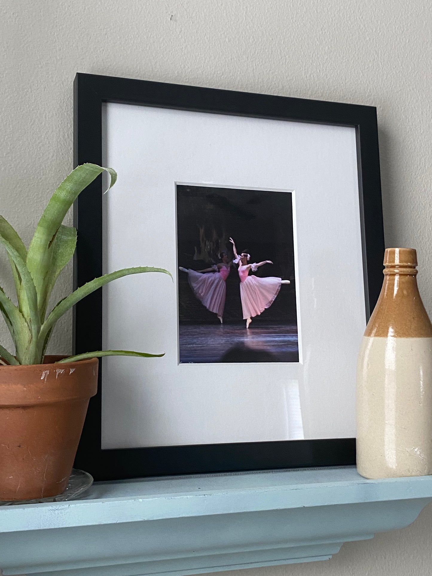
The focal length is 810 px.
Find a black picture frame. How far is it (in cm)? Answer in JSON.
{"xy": [93, 266], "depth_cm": 57.3}
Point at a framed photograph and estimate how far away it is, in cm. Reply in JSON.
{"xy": [230, 272], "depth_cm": 60.3}
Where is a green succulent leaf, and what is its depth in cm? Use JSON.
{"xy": [54, 222], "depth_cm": 51.6}
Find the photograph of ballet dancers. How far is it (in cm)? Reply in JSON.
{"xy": [235, 276], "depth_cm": 60.4}
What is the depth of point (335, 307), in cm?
62.3
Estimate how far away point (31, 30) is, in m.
0.602
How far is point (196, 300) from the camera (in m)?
0.594
